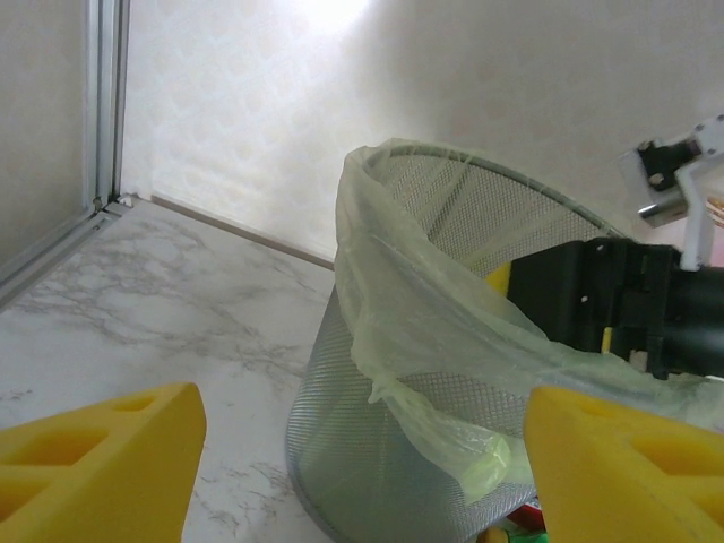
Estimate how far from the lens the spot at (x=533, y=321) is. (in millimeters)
Roughly 224 millimeters
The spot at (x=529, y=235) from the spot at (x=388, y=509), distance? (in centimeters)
Roughly 27.0 centimeters
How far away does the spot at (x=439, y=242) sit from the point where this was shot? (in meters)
Roughly 0.443 meters
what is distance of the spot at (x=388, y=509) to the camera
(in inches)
Roughly 12.6 inches
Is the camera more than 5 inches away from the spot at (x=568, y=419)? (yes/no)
No
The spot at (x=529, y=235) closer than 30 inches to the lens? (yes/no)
Yes
